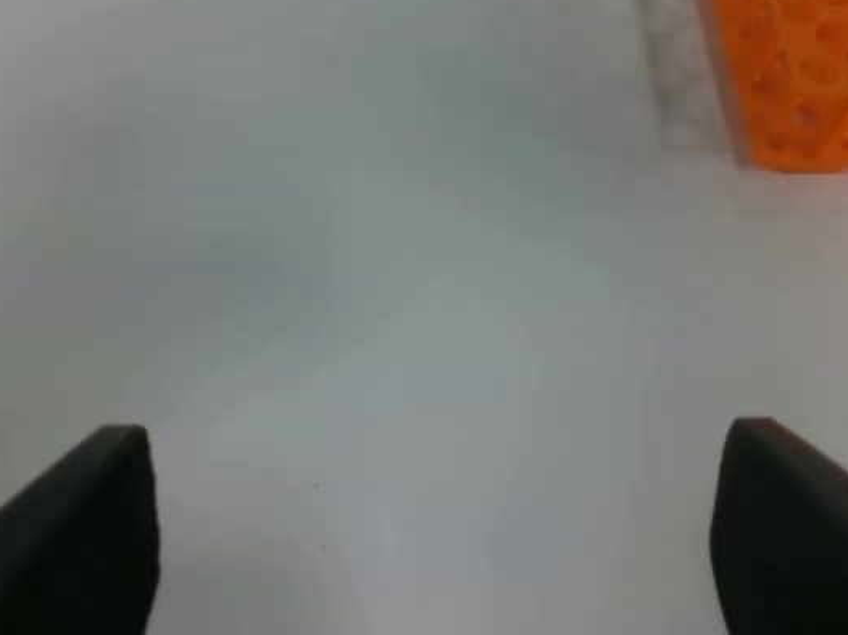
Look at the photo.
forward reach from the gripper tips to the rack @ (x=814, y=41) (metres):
0.343
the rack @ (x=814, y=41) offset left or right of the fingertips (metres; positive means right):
+0.180
